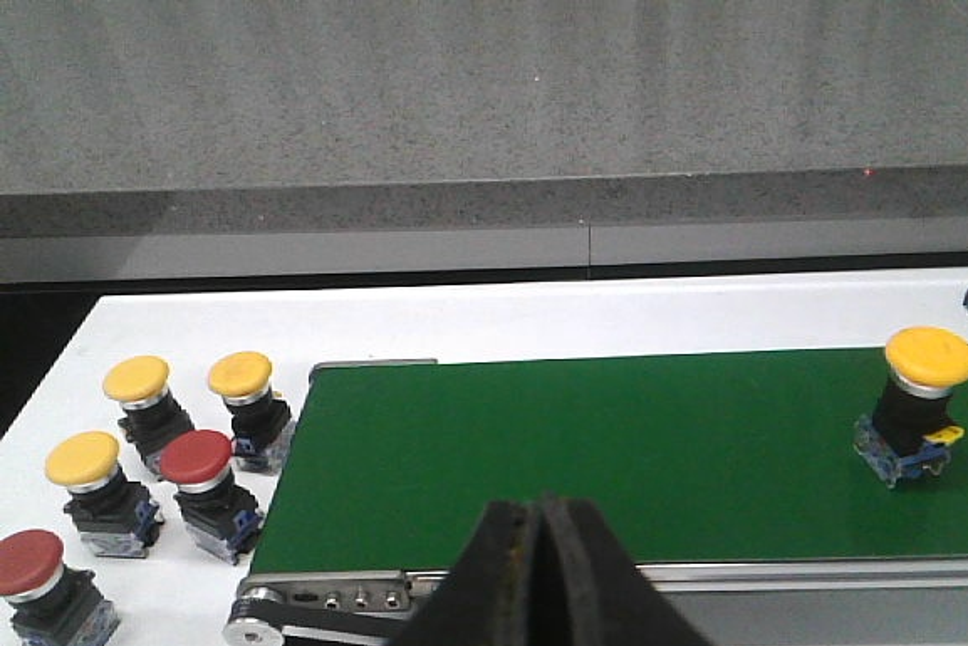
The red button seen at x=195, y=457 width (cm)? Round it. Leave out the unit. 4
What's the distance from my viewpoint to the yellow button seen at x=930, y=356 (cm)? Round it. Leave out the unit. 38
